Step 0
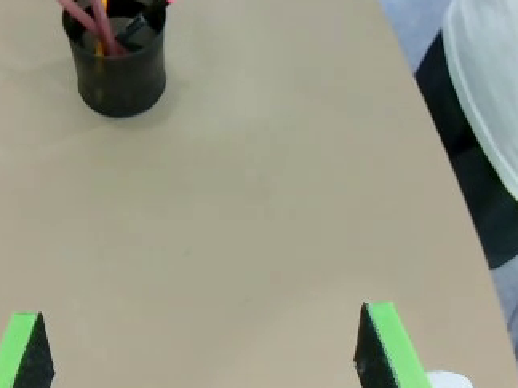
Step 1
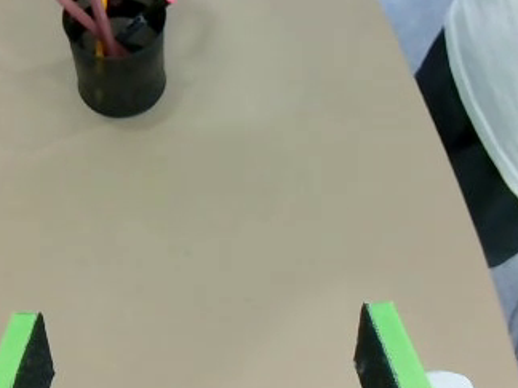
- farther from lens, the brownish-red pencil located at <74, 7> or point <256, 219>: point <256, 219>
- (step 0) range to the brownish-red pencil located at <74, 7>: 41.6 cm
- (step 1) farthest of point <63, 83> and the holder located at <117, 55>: point <63, 83>
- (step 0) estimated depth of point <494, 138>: 67.2 cm
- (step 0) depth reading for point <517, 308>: 150.5 cm
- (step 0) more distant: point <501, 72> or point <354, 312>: point <501, 72>
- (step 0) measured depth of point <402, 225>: 50.9 cm
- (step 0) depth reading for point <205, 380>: 43.8 cm
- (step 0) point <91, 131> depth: 49.6 cm
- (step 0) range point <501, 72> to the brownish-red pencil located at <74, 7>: 48.1 cm
